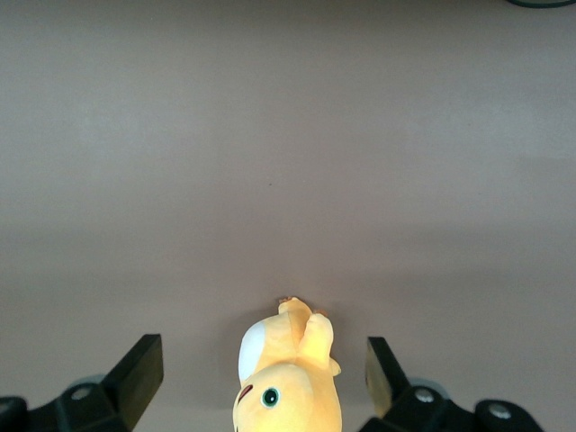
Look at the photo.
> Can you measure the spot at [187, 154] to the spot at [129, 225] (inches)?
approx. 5.5 inches
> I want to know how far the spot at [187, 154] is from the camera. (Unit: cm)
approx. 52.3 centimeters
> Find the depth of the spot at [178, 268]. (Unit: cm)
approx. 54.4 centimeters
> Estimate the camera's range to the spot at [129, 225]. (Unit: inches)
approx. 21.2 inches
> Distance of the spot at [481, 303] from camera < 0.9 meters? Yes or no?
yes
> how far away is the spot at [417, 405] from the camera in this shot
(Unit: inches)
approx. 4.0 inches
